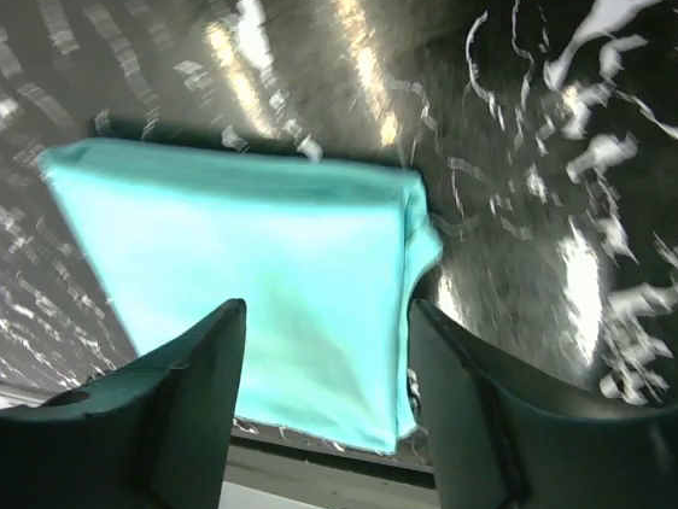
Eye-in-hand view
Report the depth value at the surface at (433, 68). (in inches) 6.7 in
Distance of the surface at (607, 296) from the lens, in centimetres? 21.2 cm
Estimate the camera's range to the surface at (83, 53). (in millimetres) 220 mm
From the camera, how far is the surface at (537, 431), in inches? 2.4 in
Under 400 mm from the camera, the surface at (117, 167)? Yes
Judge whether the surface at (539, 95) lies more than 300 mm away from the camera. No
